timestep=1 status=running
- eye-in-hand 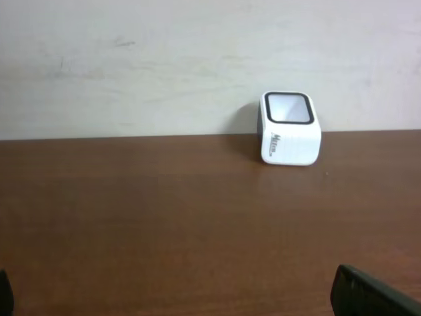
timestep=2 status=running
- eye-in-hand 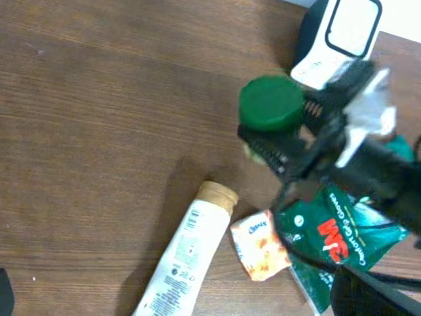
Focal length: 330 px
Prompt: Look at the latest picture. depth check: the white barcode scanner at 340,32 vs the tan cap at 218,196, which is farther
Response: the white barcode scanner

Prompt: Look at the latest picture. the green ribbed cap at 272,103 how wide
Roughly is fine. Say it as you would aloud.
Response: seven centimetres

